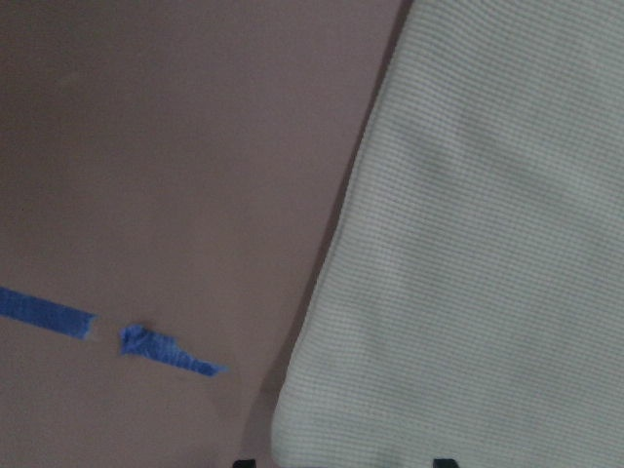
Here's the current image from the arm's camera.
The depth of point (59, 377) is 0.157 metres.
The range from the camera to point (522, 131) is 0.149 metres.
From where the picture was taken, point (360, 387) is about 0.161 metres away.
The distance of point (360, 387) from point (194, 356) is about 0.059 metres.
